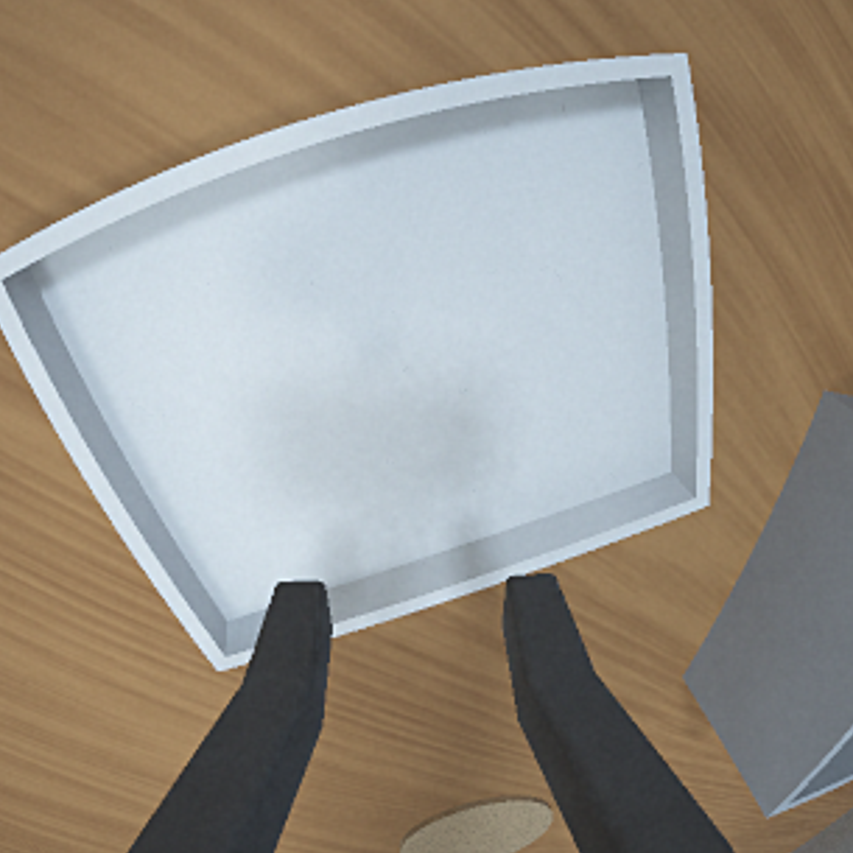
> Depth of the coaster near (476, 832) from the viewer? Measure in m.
0.318
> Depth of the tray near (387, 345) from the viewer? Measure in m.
0.150
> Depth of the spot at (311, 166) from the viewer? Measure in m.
0.121
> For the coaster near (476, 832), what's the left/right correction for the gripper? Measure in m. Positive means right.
+0.034
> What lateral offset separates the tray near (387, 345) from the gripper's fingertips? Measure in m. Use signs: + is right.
-0.006
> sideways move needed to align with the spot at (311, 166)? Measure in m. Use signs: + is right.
-0.022
